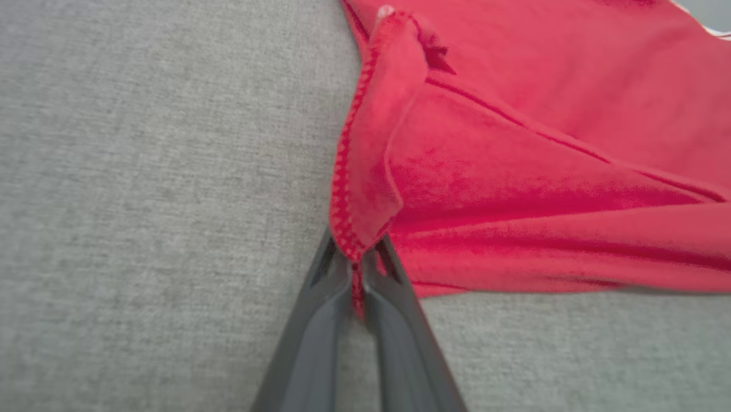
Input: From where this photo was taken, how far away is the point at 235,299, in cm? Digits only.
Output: 9.0
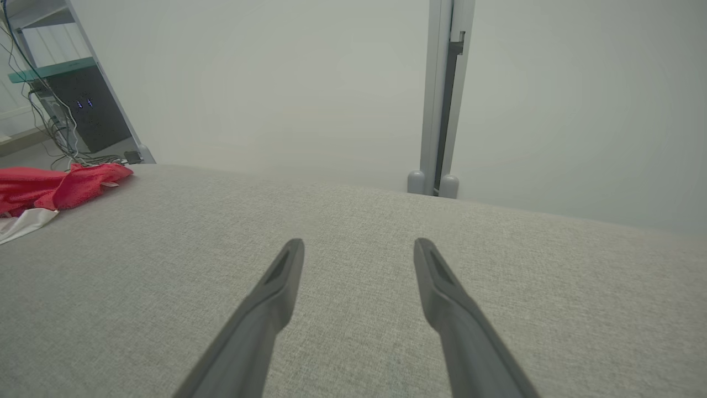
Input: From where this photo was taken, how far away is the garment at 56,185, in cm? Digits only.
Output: 33.2
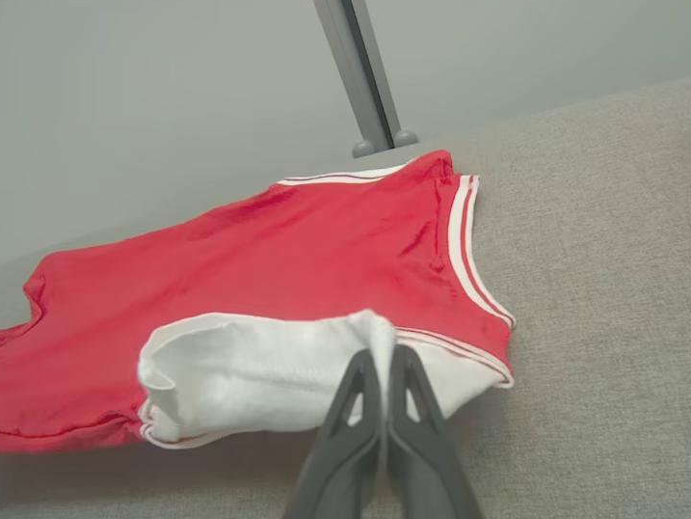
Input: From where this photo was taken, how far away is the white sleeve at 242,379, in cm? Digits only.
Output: 13.8
